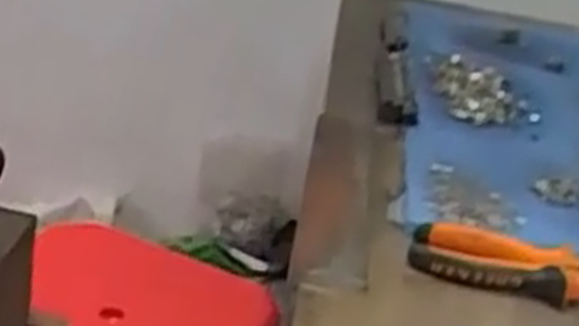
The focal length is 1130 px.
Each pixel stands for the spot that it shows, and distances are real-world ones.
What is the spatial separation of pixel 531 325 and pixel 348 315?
0.393 ft

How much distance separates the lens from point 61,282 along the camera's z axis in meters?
1.098

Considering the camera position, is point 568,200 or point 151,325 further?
point 151,325

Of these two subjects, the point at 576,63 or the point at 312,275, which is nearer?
the point at 312,275

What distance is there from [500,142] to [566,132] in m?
0.065

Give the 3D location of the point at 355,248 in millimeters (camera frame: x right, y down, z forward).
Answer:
(43, 56, 743)

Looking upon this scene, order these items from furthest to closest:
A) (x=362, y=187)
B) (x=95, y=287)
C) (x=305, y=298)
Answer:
(x=95, y=287), (x=362, y=187), (x=305, y=298)

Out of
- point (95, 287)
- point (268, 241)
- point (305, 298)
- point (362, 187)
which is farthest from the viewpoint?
point (268, 241)

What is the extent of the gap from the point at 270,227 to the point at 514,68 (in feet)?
2.256

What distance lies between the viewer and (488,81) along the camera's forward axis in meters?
1.026

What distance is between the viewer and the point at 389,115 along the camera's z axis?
954 millimetres

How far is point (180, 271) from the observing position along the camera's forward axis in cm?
113.7

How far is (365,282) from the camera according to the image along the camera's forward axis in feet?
2.379

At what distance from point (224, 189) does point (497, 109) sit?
71.1 cm

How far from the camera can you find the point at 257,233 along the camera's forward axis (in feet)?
5.698

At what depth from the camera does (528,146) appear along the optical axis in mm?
949

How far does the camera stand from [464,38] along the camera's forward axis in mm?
1164

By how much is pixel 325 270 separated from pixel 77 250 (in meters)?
0.449

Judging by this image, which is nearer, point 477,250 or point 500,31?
point 477,250

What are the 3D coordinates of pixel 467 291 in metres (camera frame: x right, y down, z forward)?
(0.116, 0.083, 0.733)

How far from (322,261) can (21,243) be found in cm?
18.7

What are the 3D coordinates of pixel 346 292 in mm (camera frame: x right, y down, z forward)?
(36, 81, 711)

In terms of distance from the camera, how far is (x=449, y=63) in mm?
1034
